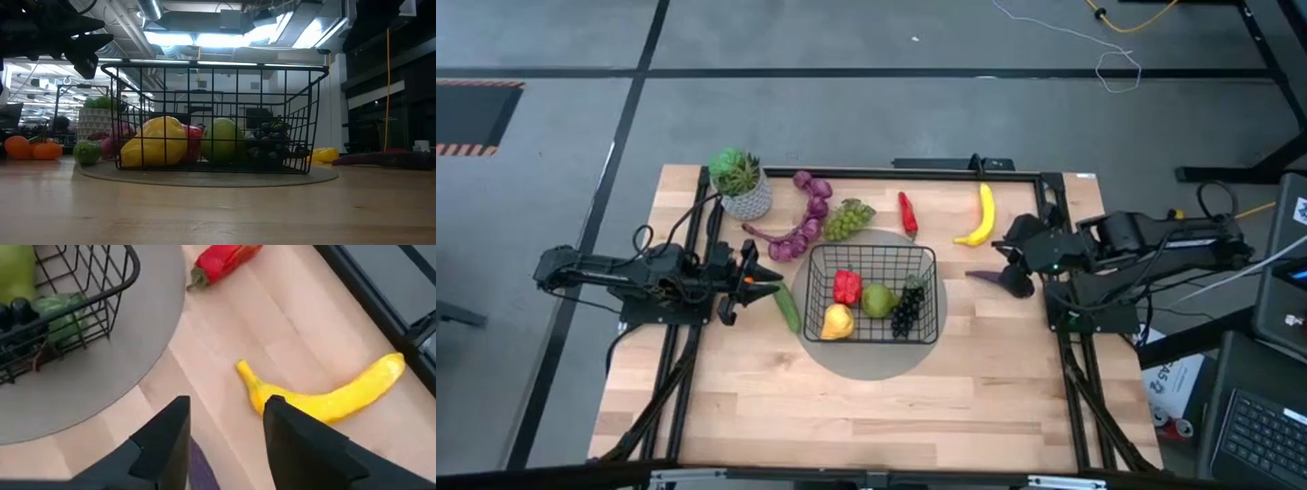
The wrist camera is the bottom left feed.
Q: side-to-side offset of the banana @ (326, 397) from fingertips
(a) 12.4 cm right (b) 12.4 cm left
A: (a) 12.4 cm right
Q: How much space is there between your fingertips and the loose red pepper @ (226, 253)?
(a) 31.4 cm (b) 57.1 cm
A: (a) 31.4 cm
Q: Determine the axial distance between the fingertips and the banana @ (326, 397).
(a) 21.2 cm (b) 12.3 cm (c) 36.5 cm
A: (a) 21.2 cm
